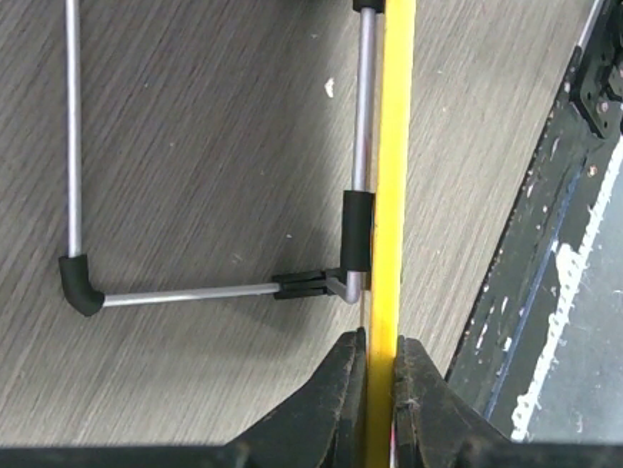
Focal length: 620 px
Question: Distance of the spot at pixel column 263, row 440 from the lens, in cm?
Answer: The camera is 8.4 cm from the spot at pixel column 263, row 440.

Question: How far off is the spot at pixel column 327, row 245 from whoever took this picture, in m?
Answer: Approximately 0.347 m.

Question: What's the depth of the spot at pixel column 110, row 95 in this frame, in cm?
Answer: Somewhere near 26.8 cm.

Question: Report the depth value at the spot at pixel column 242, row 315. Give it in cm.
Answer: Its depth is about 31.6 cm.

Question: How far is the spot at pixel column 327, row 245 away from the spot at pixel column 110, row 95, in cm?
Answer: Close to 13.6 cm.

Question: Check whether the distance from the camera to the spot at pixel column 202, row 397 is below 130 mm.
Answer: No

